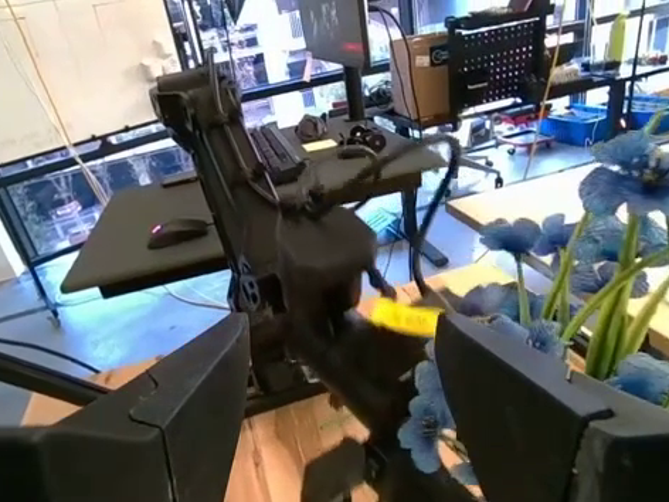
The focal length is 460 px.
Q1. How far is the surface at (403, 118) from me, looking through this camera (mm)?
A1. 2532 millimeters

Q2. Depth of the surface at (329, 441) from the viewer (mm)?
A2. 522 millimeters

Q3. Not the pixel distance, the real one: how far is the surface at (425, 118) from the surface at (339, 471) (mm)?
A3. 2336 millimeters

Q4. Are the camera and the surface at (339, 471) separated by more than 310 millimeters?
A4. no

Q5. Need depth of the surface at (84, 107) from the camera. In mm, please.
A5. 2640 millimeters

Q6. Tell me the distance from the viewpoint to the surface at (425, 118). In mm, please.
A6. 2386 millimeters

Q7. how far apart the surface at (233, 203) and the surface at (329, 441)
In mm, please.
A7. 298 millimeters

